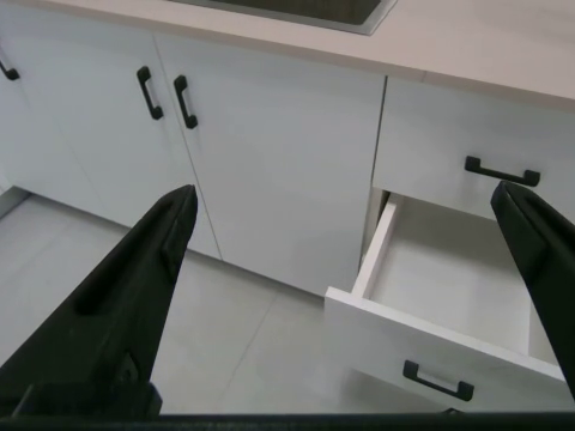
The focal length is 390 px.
Between the spot at 225,273 and the open drawer at 418,341, the more distant from the lens is the spot at 225,273.
distance from the spot at 43,223 to the open drawer at 418,341 is roughly 126.4 cm
The distance between the lens and the spot at 107,205 is 113.4 cm.
The depth of the spot at 429,394 is 60.0 cm.
Measured point to point, the spot at 88,258 and the spot at 225,273 are 43.0 cm apart.
The camera sees the spot at 385,140 at a depth of 59.5 cm.
From the lens, the spot at 88,258 is about 123.3 cm away.
